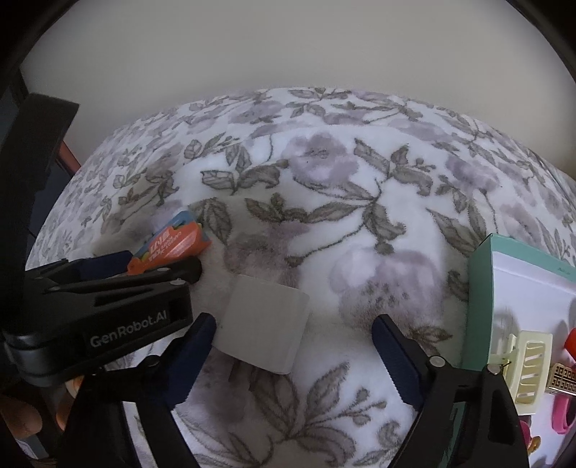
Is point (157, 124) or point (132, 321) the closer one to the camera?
point (132, 321)

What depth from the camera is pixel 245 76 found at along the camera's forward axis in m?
0.288

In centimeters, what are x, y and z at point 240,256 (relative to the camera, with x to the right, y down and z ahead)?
(-3.5, 0.2, 15.0)

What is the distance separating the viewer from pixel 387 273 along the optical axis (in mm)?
127

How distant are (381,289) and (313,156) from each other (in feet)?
0.416

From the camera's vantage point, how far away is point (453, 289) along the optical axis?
0.113 metres

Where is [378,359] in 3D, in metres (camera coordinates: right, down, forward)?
(0.047, 0.058, 0.105)

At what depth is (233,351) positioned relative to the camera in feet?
0.314

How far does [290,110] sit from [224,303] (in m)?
0.241

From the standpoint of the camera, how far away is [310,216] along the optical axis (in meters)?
0.155

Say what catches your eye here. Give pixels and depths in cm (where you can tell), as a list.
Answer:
- white plug adapter [262, 329]: 10.0 cm
- cream hair clip [527, 367]
- blanket [360, 201]: 15.4 cm
- teal-rimmed white box [521, 284]

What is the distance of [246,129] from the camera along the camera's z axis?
0.234m

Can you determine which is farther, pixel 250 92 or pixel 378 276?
pixel 250 92

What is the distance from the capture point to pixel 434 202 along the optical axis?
143mm

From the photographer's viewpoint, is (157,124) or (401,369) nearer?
(401,369)

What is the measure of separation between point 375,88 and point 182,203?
0.305m

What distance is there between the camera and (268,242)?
0.151m

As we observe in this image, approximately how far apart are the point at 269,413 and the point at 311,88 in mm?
385
